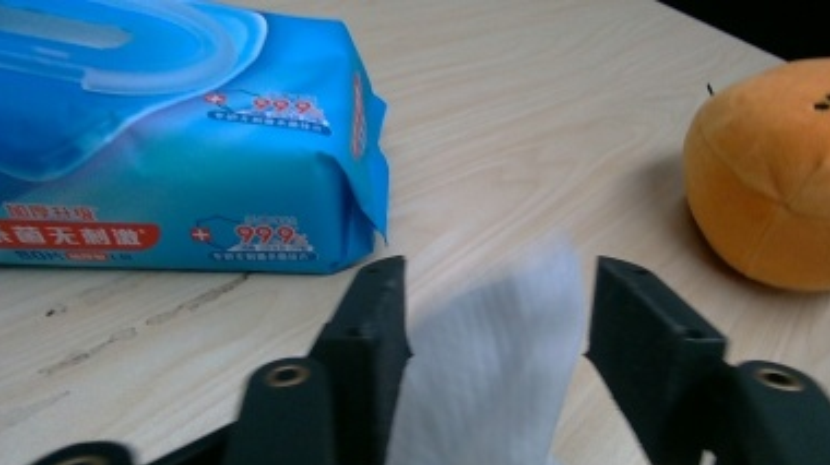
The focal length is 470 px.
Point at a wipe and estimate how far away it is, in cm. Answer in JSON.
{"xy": [494, 343], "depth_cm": 19.8}
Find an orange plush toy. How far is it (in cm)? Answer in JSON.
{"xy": [804, 142], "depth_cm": 20.3}
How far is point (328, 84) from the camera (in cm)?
19.2
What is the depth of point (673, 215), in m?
0.286
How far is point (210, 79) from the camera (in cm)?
17.5
